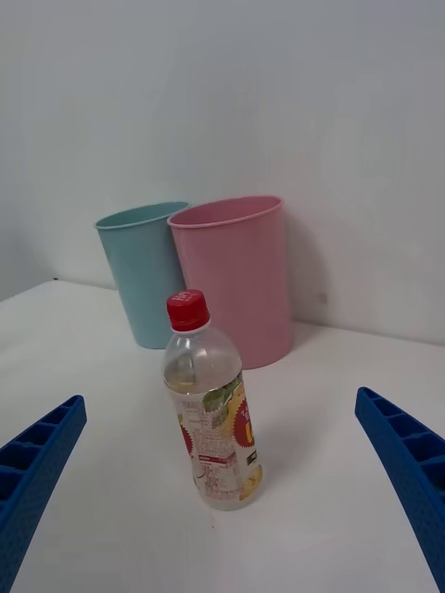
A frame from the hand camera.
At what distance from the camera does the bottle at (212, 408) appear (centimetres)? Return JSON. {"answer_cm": 29.3}
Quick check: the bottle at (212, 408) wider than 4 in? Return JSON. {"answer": false}
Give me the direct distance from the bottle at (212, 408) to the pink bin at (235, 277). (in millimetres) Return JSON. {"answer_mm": 221}
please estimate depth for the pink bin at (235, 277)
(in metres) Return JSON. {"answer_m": 0.478}
